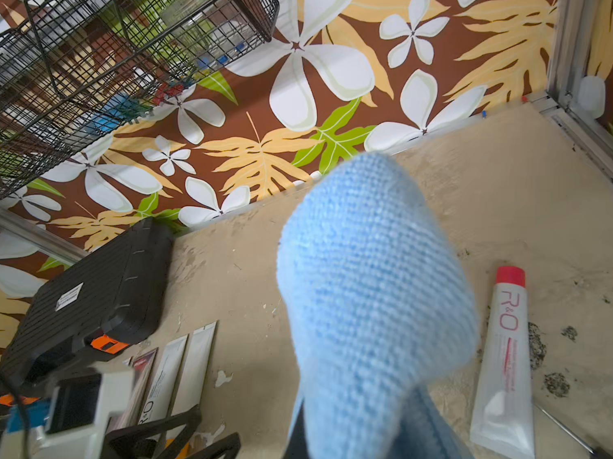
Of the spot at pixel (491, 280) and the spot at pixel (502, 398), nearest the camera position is the spot at pixel (502, 398).
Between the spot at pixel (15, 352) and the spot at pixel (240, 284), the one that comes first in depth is the spot at pixel (240, 284).
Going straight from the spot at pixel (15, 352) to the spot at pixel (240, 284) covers 504 millimetres.
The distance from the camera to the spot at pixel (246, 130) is 537 millimetres.
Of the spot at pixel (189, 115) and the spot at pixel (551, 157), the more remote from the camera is the spot at pixel (189, 115).
